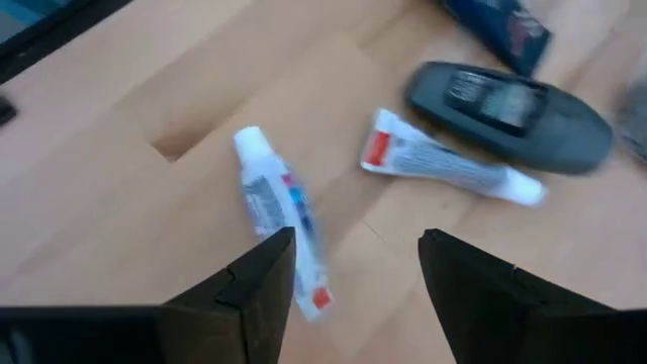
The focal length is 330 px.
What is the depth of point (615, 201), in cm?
21.2
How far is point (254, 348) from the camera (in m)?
0.065
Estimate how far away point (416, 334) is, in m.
0.175
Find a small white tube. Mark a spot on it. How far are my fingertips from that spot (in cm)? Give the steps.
Where the fingertips would meet: at (357, 240), depth ≈ 10.9 cm
Small white tube: at (402, 153), depth ≈ 17.8 cm
Ahead = object depth - fingertip depth = 17.8 - 10.9 = 6.9 cm
Right of the fingertips ≈ 3.2 cm
Down from the fingertips ≈ -3.6 cm
Total distance = sqrt(ahead^2 + right^2 + down^2) = sqrt(6.9^2 + 3.2^2 + (-3.6)^2) = 8.4 cm
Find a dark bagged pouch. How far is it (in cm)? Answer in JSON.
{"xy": [497, 19], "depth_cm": 20.8}
